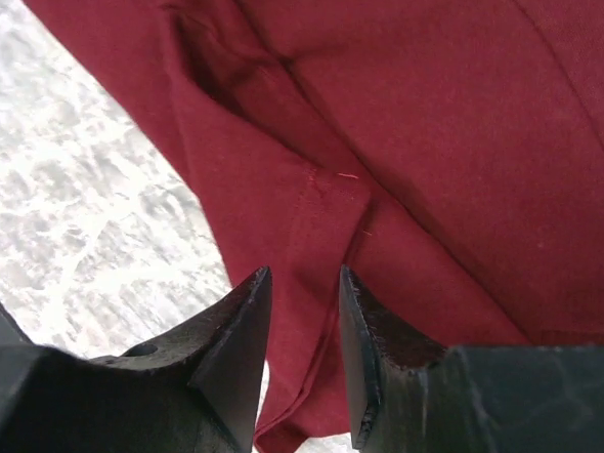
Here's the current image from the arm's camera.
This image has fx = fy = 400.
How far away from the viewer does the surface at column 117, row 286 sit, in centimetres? 25.0 cm
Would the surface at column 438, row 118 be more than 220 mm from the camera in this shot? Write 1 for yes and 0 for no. 0
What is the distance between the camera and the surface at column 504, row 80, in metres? 0.130 m
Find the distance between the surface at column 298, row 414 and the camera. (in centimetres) 20.7 cm
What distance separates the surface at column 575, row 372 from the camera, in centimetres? 3.2 cm
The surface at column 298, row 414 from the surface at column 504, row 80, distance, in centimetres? 17.8 cm
